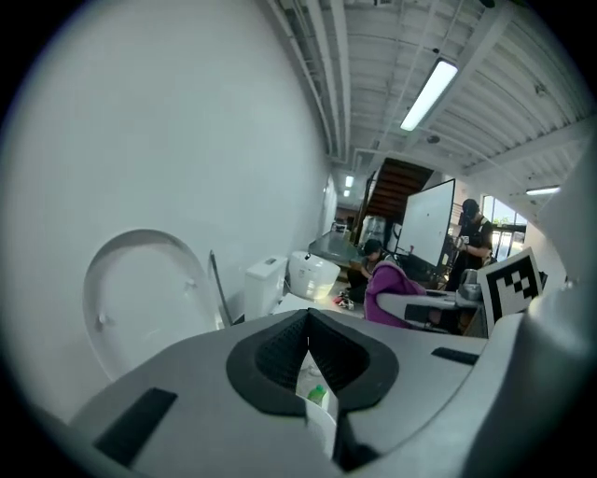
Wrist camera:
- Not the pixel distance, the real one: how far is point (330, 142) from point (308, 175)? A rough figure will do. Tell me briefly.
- I get 1.1 m.
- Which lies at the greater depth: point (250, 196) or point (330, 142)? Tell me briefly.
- Point (330, 142) sits farther back.
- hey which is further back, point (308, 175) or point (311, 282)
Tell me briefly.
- Probably point (308, 175).
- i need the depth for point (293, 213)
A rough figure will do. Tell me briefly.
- Looks like 2.0 m.
